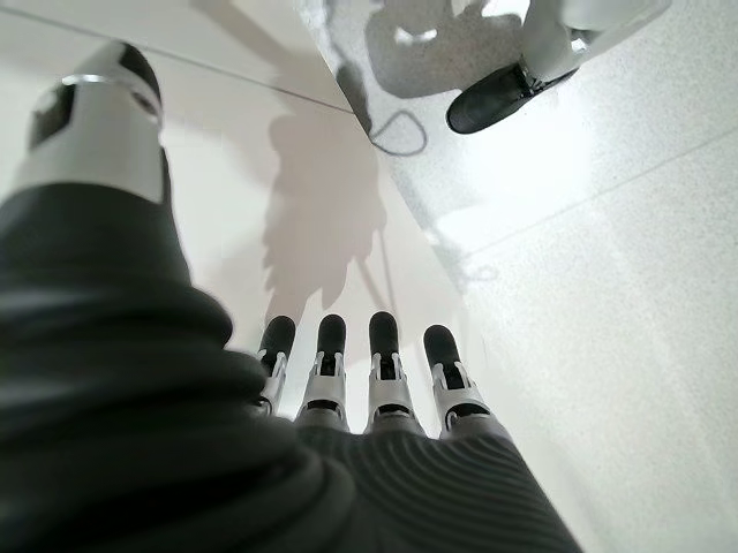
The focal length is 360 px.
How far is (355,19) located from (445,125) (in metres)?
0.193

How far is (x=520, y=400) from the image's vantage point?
2.049ft

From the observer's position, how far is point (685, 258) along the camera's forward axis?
1.672 feet

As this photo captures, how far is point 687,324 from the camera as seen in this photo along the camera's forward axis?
533 millimetres

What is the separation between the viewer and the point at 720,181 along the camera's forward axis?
0.475 meters

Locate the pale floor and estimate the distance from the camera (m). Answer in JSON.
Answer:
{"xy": [599, 287], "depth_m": 0.546}

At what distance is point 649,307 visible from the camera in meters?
0.538

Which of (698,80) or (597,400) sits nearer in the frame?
(698,80)

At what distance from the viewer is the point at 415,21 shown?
50.1 cm

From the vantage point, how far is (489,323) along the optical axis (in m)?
0.600

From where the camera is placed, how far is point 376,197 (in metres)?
0.414

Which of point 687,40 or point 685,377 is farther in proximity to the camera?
point 685,377

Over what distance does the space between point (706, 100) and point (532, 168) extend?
201 millimetres

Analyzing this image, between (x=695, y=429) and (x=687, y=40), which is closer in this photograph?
(x=687, y=40)

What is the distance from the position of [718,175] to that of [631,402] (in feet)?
1.155

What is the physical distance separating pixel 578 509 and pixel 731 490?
9.05 inches

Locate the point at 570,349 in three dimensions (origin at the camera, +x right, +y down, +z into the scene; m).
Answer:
(0.357, 0.149, 0.583)

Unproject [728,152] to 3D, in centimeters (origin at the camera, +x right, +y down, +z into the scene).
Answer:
(48.1, -12.8, 46.4)
